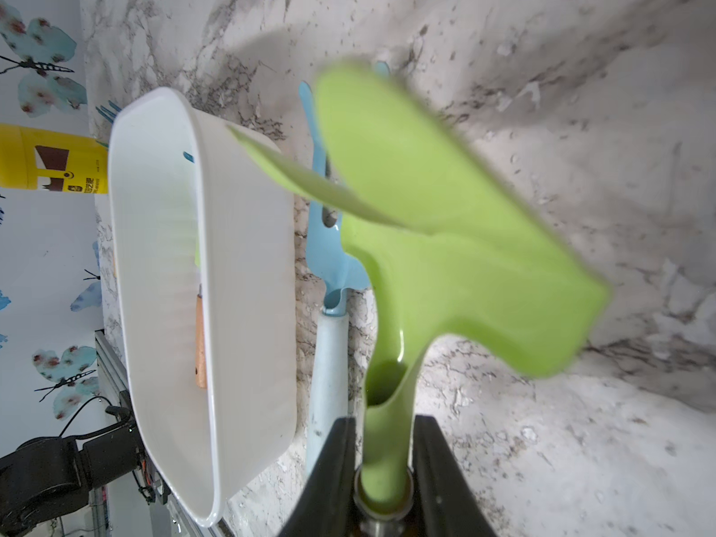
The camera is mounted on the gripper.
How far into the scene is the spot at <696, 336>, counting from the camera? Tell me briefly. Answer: Looks like 86 mm.
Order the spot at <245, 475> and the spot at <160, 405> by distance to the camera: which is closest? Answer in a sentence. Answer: The spot at <245, 475> is the nearer one.
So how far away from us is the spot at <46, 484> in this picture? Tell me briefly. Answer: 388 mm from the camera.
